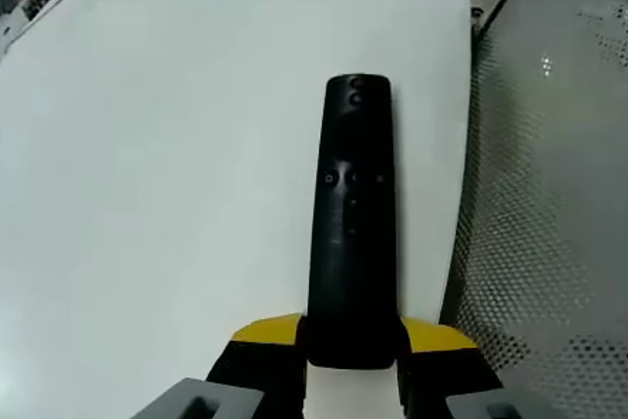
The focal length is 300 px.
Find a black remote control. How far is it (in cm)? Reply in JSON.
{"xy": [352, 327], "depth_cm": 10.2}
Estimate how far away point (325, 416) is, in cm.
10.2
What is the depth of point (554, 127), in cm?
13.8
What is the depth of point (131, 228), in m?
0.142
